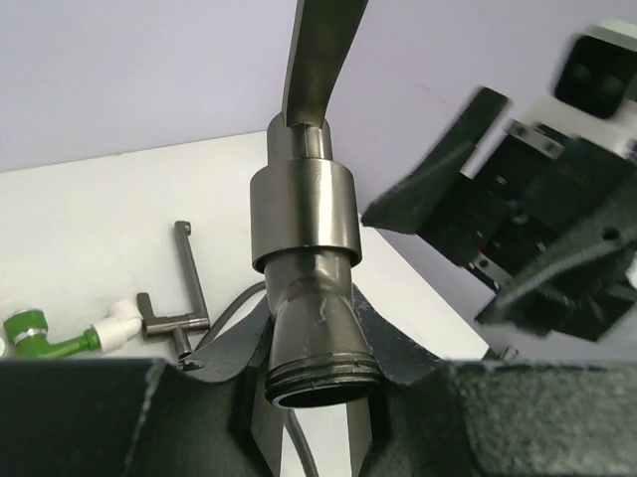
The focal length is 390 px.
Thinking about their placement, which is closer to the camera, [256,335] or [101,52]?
[256,335]

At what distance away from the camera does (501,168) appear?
253 millimetres

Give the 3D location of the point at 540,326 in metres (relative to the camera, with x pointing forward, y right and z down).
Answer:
(0.214, 0.121, 0.045)

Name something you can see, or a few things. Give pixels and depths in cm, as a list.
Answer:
- faucet (305, 229): 9.3 cm

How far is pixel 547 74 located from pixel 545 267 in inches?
23.55

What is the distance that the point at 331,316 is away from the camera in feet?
0.269

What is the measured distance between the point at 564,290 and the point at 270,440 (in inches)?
7.23

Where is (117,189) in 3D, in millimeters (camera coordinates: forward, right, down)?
(637, -333, -91)

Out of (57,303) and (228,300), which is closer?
(57,303)

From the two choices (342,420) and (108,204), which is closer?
(342,420)

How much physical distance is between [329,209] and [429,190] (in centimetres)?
15.5

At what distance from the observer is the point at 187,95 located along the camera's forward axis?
0.699 m

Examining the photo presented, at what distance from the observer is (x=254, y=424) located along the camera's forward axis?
0.256ft

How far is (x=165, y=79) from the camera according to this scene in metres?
0.640

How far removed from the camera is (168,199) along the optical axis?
0.671 meters

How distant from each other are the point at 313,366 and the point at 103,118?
682 millimetres

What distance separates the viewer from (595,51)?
0.700ft

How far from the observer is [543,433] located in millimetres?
31
